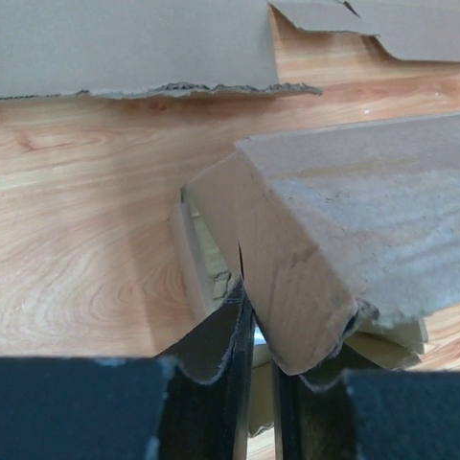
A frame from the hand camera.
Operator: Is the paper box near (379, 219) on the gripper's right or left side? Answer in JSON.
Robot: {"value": "right"}
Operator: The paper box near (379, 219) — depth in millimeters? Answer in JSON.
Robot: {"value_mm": 79}
